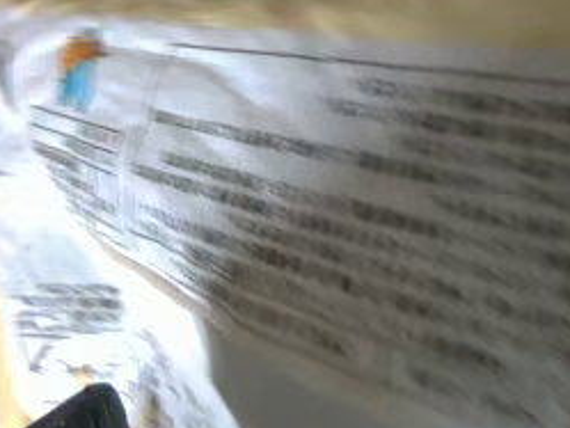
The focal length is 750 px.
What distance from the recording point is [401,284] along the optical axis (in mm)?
83

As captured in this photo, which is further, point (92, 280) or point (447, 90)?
point (92, 280)

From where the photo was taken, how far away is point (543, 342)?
7.0cm

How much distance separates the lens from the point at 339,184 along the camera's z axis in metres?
0.090

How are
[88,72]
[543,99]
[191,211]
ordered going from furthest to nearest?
[88,72]
[191,211]
[543,99]

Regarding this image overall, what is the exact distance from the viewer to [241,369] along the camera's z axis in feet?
0.342

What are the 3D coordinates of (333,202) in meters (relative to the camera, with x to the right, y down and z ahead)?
(0.006, -0.001, 0.091)

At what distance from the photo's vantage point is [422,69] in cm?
8.2

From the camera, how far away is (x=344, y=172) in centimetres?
9.0

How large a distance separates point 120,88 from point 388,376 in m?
0.069

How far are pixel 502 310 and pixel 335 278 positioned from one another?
0.023 meters

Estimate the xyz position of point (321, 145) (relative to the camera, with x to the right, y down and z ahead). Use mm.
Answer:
(5, -9, 93)

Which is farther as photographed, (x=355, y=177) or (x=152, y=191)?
(x=152, y=191)

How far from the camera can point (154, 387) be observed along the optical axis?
0.137 m

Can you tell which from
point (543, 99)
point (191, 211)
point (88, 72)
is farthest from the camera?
point (88, 72)

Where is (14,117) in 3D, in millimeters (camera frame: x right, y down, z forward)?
(-53, -20, 160)

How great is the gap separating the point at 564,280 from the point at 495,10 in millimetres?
30

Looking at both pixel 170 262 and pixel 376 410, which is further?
pixel 170 262

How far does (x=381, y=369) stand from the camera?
8.6cm

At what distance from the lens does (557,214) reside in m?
0.070
